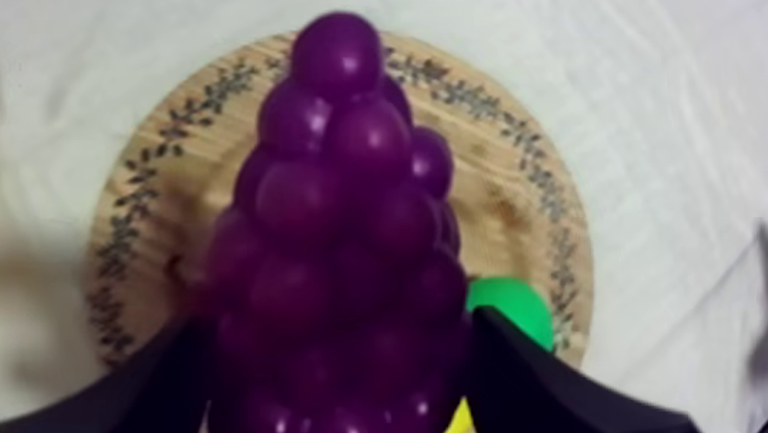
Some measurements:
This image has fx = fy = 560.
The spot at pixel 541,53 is 0.0 cm above the work surface.
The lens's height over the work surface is 33.5 cm.
